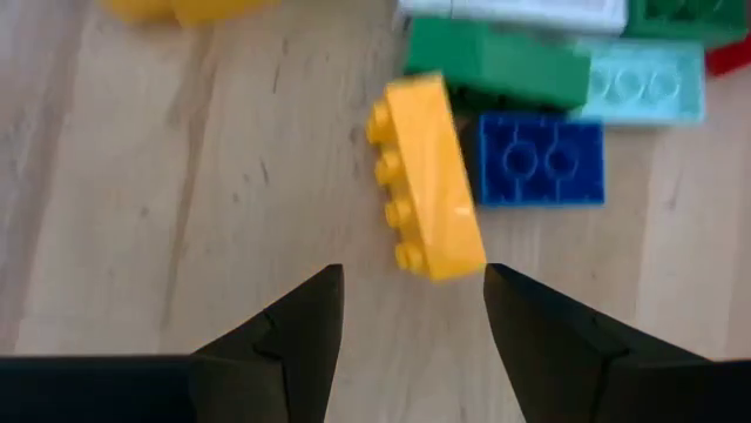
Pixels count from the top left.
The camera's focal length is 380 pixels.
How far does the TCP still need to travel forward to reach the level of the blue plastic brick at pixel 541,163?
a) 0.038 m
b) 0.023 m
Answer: a
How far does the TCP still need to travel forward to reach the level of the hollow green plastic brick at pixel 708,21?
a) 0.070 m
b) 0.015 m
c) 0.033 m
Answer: a
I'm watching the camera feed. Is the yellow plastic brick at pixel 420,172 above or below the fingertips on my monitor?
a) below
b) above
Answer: b
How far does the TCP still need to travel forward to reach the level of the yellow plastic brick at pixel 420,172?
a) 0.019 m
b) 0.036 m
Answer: a
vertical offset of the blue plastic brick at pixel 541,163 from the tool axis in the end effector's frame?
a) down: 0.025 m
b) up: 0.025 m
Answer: b
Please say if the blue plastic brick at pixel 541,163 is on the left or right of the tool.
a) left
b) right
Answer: b
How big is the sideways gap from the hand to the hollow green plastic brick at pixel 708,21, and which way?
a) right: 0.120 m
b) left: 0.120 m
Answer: a
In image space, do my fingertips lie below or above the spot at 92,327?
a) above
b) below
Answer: a
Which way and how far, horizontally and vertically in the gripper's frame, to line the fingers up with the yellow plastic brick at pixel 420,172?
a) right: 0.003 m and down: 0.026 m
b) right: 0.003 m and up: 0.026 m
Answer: b
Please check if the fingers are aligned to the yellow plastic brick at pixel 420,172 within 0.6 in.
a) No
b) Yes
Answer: a
